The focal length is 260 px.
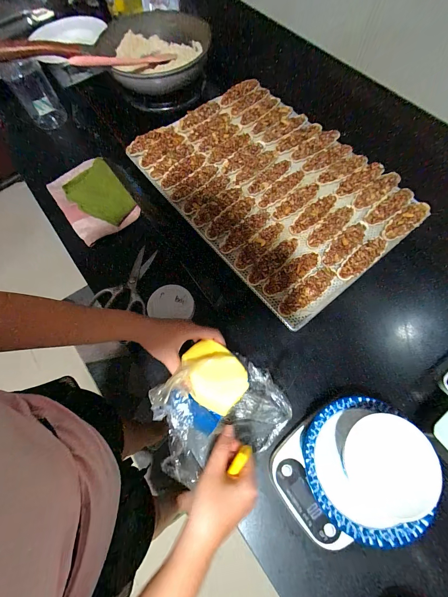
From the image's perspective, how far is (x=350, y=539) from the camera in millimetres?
363

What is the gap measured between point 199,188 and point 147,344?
276 millimetres

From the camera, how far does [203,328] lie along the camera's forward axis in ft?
1.359

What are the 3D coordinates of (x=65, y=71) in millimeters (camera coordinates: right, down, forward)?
(-455, -652, 751)

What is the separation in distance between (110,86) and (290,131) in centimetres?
46.8

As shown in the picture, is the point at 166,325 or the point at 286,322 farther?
the point at 166,325

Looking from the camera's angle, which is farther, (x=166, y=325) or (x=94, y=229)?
(x=94, y=229)

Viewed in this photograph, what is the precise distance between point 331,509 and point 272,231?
1.301ft

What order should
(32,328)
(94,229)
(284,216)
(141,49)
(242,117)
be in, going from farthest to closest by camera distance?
(141,49) → (94,229) → (242,117) → (284,216) → (32,328)

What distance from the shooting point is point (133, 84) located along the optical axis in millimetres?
581

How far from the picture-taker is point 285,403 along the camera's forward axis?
1.419 ft

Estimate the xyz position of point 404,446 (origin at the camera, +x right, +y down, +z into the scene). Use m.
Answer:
(0.232, 0.189, 0.336)

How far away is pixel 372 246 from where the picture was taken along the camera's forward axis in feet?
1.304

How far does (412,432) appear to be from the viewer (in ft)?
1.106

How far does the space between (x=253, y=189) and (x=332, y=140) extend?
188 mm

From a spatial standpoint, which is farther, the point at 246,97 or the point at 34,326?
the point at 246,97

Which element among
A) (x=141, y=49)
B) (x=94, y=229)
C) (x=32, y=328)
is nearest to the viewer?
(x=32, y=328)

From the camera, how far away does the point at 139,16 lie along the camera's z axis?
639mm

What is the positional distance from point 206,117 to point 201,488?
62.1 centimetres

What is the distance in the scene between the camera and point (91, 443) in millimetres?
333

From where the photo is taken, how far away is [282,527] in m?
0.379

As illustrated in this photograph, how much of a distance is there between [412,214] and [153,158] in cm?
44.8

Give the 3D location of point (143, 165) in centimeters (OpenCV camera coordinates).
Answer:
(-15.1, -24.9, 49.1)
